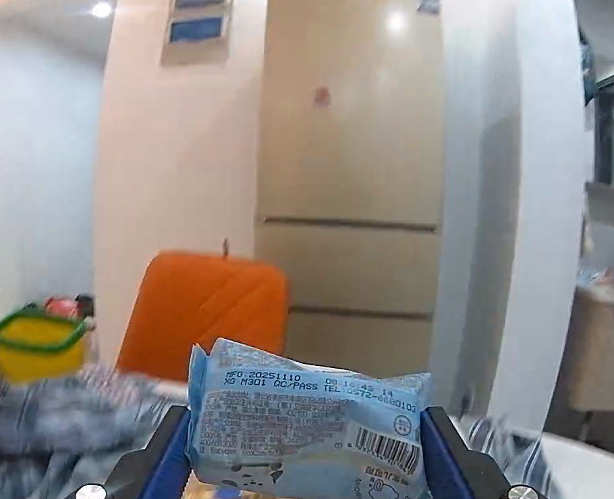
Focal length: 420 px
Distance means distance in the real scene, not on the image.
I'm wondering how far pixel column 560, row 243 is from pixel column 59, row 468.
About 134.5 centimeters apart.
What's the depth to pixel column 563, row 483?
Estimated at 33.9 centimeters.
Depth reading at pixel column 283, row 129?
Close to 114.1 centimeters.
